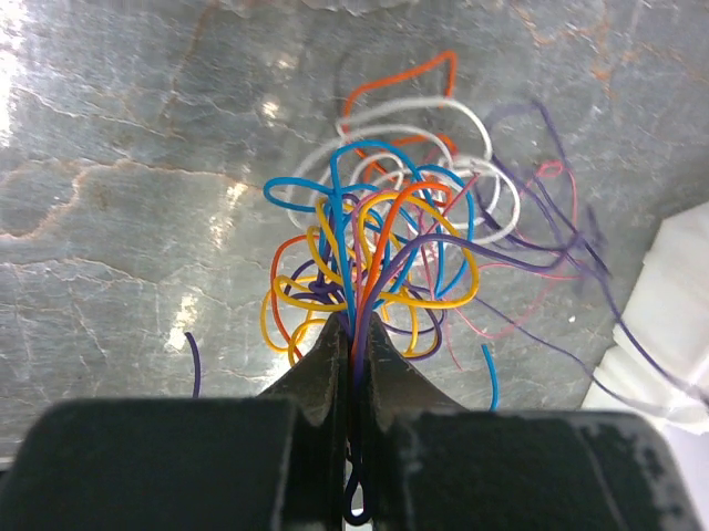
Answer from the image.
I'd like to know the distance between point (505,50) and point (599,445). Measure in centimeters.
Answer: 19.6 centimeters
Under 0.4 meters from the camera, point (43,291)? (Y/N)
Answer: Y
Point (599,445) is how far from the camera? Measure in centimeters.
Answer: 3.2 centimeters
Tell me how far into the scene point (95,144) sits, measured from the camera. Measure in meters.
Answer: 0.150 meters
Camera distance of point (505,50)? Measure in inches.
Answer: 7.4 inches
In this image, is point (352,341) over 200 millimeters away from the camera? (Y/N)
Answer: N
